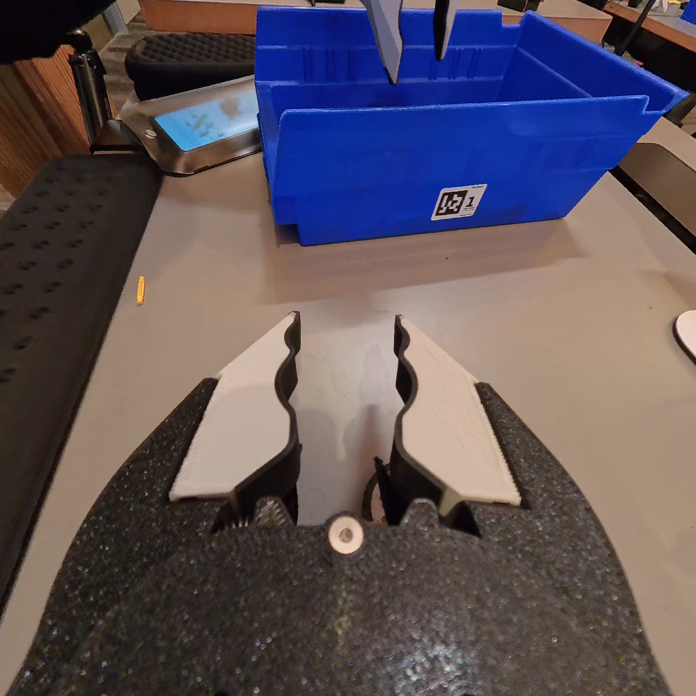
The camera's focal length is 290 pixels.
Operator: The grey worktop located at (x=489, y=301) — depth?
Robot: 23.3 cm
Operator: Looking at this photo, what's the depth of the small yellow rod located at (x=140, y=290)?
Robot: 21.6 cm
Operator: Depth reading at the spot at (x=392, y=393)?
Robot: 18.9 cm
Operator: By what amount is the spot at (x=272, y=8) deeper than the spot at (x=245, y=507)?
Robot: 19.8 cm
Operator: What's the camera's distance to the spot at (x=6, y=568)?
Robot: 12.7 cm
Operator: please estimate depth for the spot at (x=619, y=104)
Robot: 19.4 cm
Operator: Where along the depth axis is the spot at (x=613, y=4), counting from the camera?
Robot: 146.6 cm
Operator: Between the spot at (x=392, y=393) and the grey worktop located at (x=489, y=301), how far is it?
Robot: 11.6 cm
